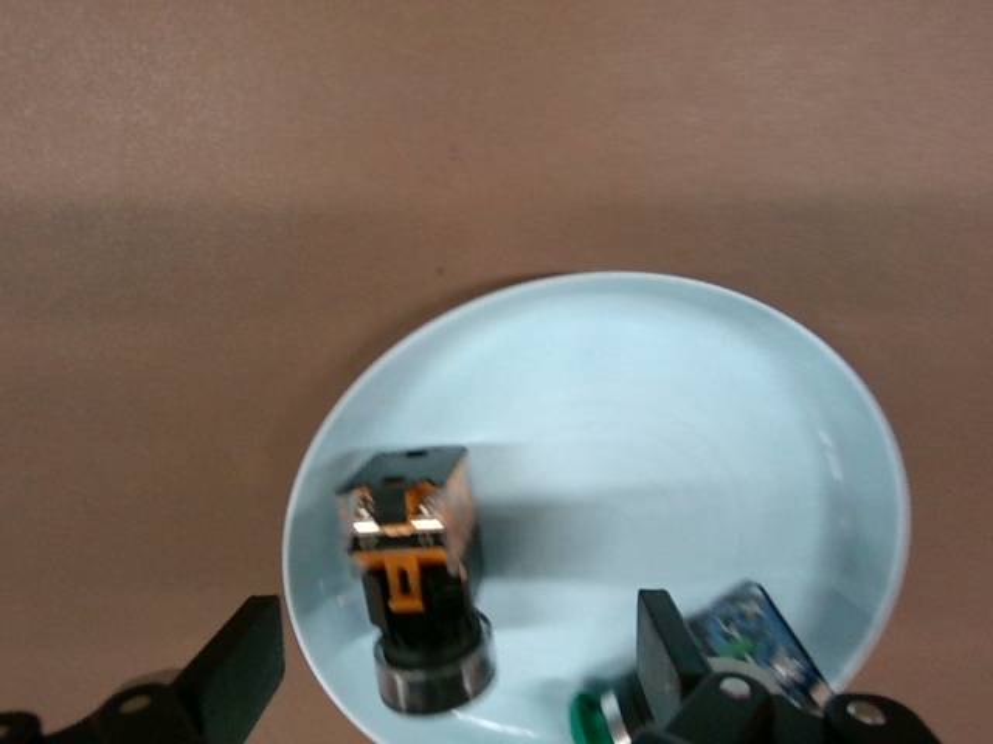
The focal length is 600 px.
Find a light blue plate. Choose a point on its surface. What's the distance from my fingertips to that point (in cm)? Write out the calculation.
Where the fingertips would meet: at (463, 605), depth ≈ 16.4 cm
Light blue plate: at (663, 434), depth ≈ 18.1 cm
Forward = object depth - fingertip depth = 18.1 - 16.4 = 1.7 cm
Right of the fingertips ≈ 5.9 cm
Down from the fingertips ≈ -4.5 cm
Straight-line distance = sqrt(forward^2 + right^2 + down^2) = sqrt(1.7^2 + 5.9^2 + (-4.5)^2) = 7.6 cm
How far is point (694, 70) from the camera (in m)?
0.15
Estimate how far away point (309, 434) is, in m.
0.18
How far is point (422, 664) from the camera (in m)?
0.16
